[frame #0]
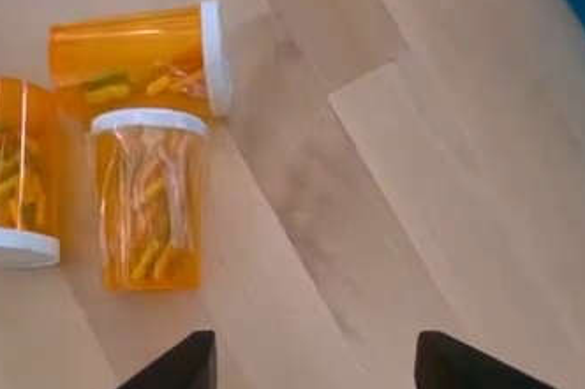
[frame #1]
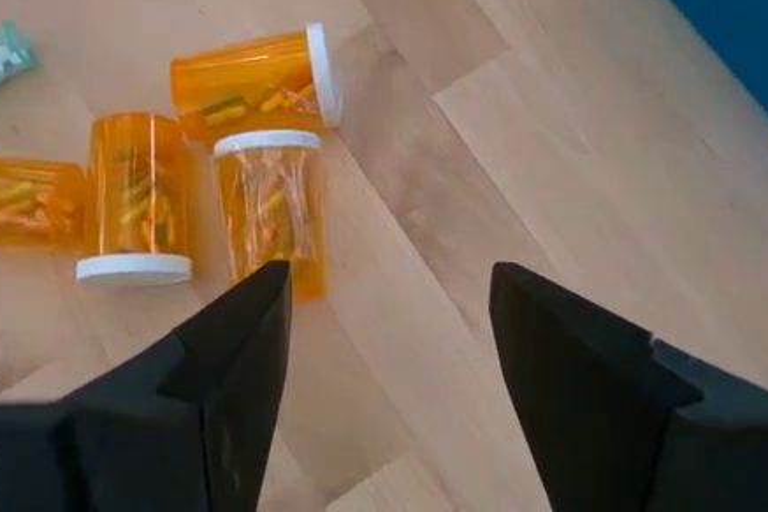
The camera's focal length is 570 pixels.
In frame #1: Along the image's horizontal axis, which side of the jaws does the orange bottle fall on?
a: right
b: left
b
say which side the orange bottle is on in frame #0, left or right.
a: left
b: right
a
